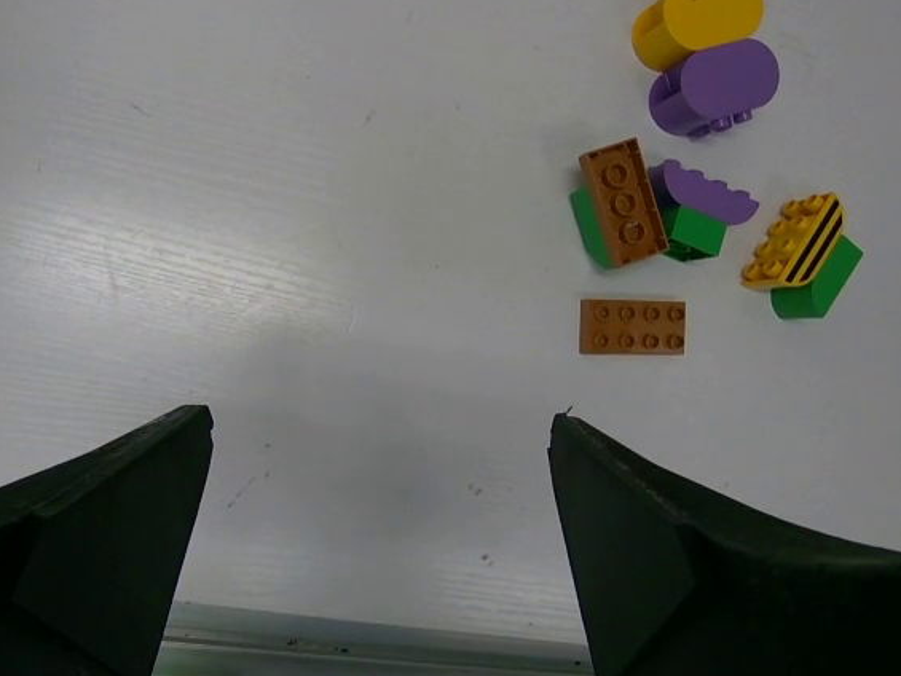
A hand reaching in from which edge of the photo is less likely to knock the orange-brown brick at (622, 203), right or left?
Answer: left
Imagine arms parked at each side of the frame. Which arm, right or left, would need to stretch less to reach the orange-brown brick at (622, 203)?
Answer: right
Which image half, left or right, should the arm drop a lid in so it is on the other side from the flat orange-brown plate at (633, 327)?
Answer: left
